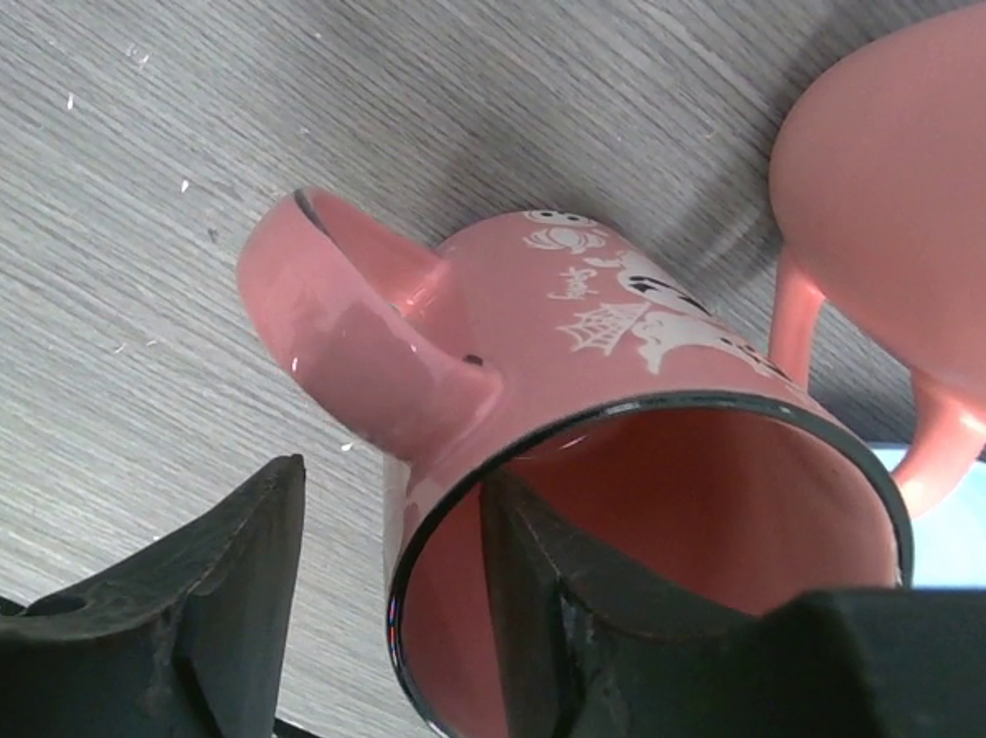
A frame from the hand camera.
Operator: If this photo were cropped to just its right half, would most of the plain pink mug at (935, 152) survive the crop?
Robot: Yes.
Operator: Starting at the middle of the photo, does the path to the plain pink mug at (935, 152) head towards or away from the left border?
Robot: Away from.
